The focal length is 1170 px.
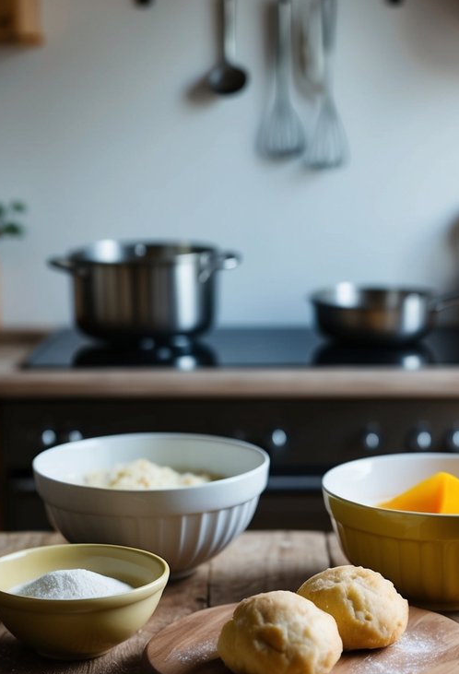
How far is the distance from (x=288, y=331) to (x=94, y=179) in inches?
24.0

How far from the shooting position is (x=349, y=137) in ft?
9.38

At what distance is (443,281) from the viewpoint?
2.89 m

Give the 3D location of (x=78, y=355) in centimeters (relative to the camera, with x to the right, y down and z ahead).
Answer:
(-32, 4, 253)

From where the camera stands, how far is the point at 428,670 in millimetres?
983

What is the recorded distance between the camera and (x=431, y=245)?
2884 millimetres

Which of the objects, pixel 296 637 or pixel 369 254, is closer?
pixel 296 637

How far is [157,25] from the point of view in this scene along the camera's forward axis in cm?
284

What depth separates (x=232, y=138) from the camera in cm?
287

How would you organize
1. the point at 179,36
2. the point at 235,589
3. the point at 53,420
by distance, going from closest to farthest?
1. the point at 235,589
2. the point at 53,420
3. the point at 179,36

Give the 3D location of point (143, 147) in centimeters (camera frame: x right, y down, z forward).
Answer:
(-21, -47, 289)

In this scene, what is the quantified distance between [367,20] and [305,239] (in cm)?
55

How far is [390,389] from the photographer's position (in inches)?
90.3

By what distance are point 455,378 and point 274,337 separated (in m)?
0.59

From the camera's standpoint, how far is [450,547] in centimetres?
112

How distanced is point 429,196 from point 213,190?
1.75 feet

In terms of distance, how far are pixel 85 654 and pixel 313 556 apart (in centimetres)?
38

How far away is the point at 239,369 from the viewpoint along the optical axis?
7.77ft

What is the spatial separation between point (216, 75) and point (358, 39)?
0.36m

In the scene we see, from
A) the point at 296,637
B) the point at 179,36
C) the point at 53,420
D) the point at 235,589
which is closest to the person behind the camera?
the point at 296,637

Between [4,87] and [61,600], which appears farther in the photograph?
[4,87]

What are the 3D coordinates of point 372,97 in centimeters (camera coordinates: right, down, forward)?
(35, -59, 284)

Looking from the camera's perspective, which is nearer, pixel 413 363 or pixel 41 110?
pixel 413 363
